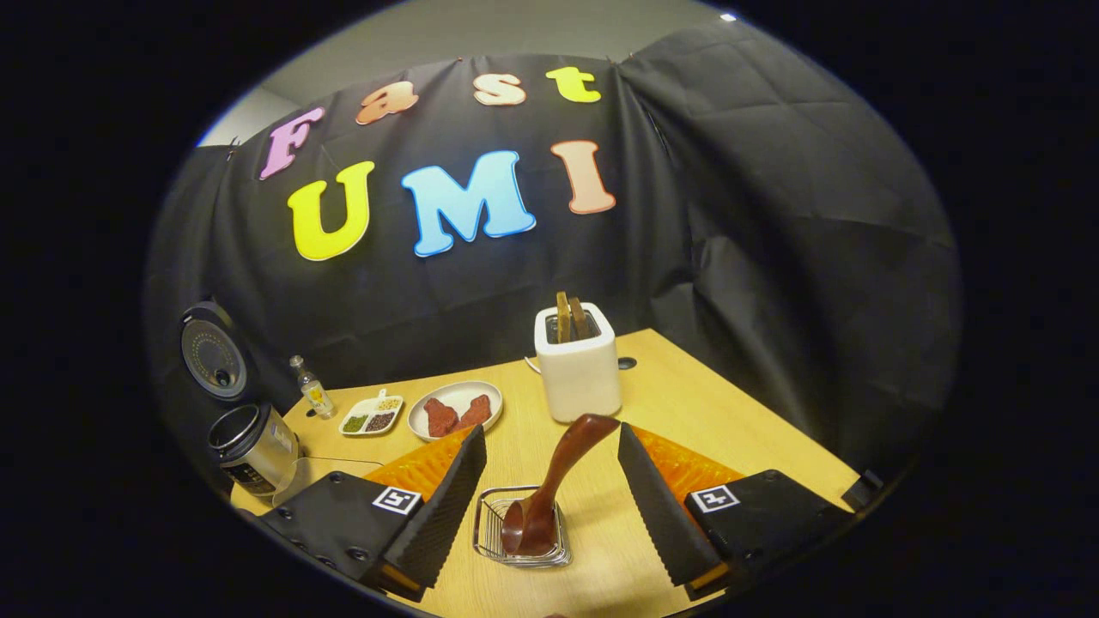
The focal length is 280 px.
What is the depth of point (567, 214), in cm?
84.9
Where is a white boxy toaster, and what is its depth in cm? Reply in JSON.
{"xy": [578, 363], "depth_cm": 39.2}
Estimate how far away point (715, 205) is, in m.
0.72
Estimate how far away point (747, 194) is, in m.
0.58
